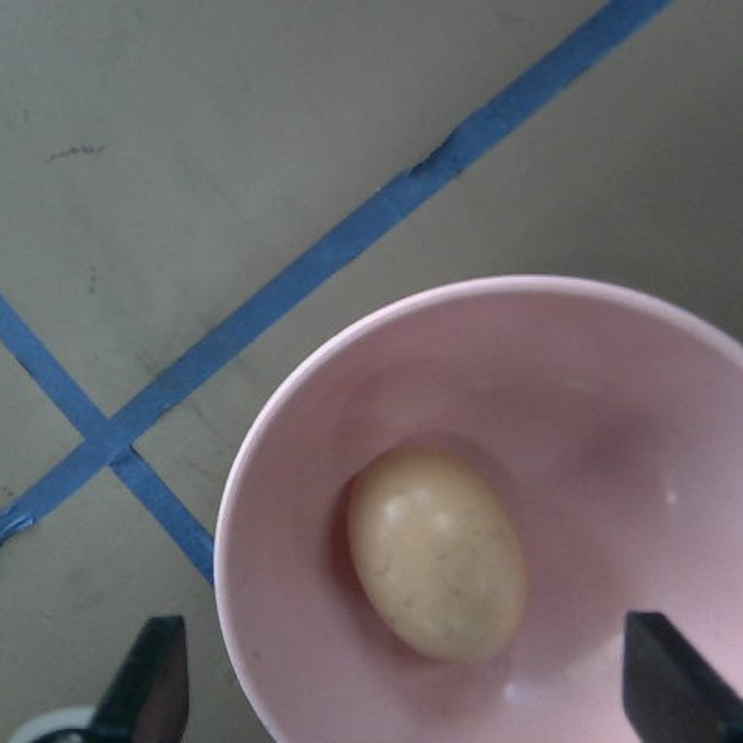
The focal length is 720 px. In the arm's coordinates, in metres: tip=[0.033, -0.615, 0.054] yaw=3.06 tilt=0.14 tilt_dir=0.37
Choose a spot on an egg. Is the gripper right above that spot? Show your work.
Egg: pixel (431, 534)
Where the gripper would land: (403, 594)
Error right in the picture ≈ 0.007 m
Error up in the picture ≈ 0.015 m
Picture right, in the arm's axes = (cos(yaw), sin(yaw)) = (cos(3.06), sin(3.06)) = (-0.997, 0.082)
Picture up, in the arm's axes = (-sin(yaw), cos(yaw)) = (-0.082, -0.997)
Move = error right * picture right + error up * picture up = 0.007 * (-0.997, 0.082) + 0.015 * (-0.082, -0.997) = (-0.008, -0.014) m
Target = tip + move = (0.033, -0.615) + (-0.008, -0.014) = (0.025, -0.629) m
Length of the move = sqrt((-0.008)^2 + (-0.014)^2) = 0.016 m
Lined up (within 0.02 m)? 0.016 < 0.02, so yes
